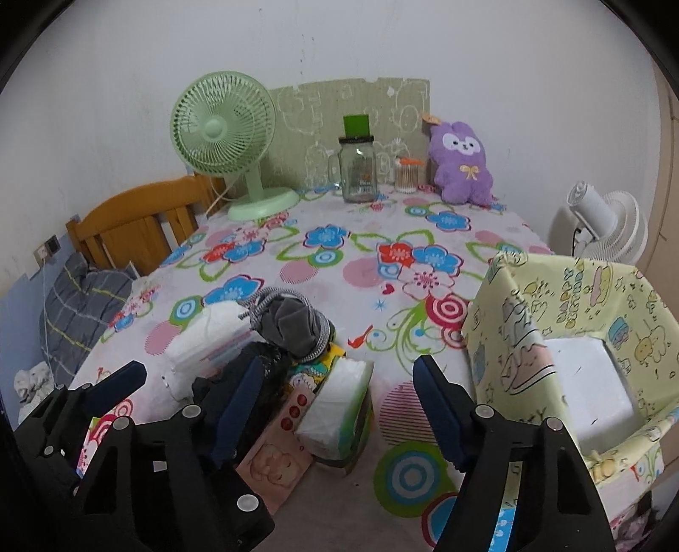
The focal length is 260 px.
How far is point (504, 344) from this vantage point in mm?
129

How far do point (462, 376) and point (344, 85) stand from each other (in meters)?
0.64

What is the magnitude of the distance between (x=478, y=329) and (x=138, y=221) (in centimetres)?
100.8

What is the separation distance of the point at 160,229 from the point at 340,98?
0.72 meters

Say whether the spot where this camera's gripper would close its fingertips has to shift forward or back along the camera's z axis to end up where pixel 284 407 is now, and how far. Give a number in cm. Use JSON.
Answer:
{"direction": "forward", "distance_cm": 3.1}

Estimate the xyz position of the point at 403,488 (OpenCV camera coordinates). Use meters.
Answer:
(0.044, 0.131, 0.134)

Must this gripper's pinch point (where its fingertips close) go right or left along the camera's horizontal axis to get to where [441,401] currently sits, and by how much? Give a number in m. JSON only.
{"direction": "right", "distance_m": 0.036}

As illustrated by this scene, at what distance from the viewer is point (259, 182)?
545mm

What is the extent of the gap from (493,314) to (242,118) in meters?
0.47

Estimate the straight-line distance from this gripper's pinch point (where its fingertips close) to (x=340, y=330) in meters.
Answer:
0.13

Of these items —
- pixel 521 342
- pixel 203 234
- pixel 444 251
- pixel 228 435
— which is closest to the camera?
pixel 228 435

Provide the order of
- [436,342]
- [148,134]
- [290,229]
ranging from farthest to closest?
[148,134], [290,229], [436,342]

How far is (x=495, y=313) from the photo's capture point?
0.485ft

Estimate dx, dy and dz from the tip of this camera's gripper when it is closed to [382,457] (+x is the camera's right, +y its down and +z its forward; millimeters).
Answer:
(31, 80, 25)

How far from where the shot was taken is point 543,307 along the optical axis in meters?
0.17

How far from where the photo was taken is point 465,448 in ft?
0.20

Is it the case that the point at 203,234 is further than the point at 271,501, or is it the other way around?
the point at 203,234

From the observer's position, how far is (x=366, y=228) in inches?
16.89

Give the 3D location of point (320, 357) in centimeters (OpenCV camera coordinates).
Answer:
(-1.3, 5.2, 19.9)

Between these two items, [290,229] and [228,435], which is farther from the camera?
[290,229]

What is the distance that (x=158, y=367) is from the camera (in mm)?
231

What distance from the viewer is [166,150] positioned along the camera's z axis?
1.920ft

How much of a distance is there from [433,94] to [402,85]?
7.8 cm

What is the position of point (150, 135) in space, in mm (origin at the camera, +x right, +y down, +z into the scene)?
(-581, -486, 549)

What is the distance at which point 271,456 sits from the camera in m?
0.14

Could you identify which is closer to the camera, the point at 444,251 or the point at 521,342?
the point at 521,342

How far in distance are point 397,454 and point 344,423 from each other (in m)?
0.08
